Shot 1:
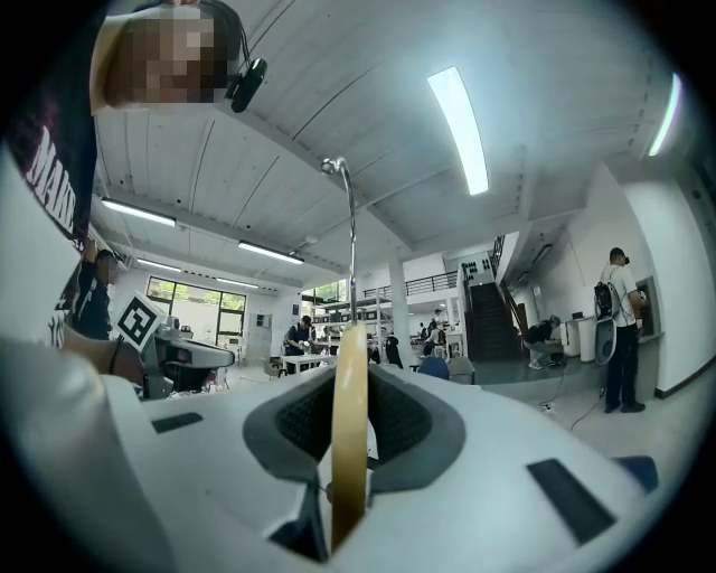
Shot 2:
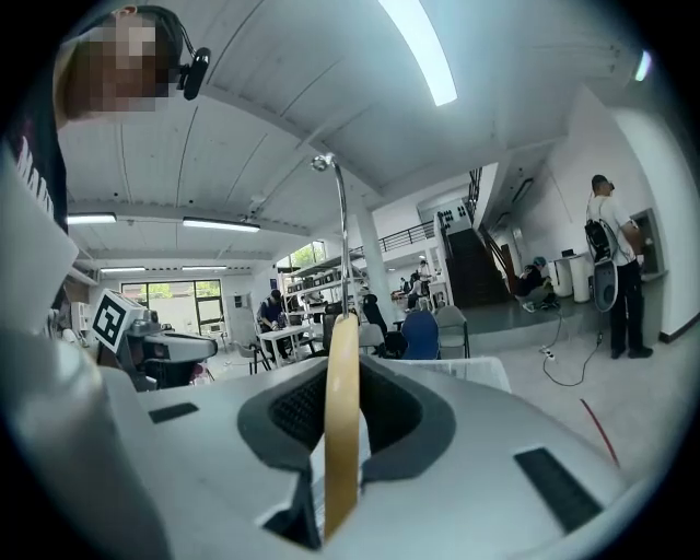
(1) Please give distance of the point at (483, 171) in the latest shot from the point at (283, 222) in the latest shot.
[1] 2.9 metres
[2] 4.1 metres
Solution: 2
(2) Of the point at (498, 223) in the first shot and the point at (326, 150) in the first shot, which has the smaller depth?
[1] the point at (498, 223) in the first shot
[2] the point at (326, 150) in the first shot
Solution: 2
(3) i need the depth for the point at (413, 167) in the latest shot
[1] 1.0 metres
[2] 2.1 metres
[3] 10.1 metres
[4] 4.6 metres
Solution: 2
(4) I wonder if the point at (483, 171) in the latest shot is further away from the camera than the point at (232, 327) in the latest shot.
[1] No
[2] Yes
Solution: 1
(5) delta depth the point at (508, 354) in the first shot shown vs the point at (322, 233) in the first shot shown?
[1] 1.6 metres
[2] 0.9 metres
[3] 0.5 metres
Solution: 3
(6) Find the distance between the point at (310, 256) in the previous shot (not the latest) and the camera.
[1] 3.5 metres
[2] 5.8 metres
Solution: 1
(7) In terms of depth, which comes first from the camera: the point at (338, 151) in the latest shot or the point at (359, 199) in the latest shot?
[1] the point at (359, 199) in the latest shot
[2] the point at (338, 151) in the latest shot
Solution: 2
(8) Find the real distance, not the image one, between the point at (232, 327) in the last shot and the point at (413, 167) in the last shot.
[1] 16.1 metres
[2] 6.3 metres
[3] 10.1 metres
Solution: 2
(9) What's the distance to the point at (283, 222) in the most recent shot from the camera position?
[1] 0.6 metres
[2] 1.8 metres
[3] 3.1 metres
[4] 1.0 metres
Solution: 3
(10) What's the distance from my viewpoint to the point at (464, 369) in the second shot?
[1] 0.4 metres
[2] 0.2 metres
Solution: 1
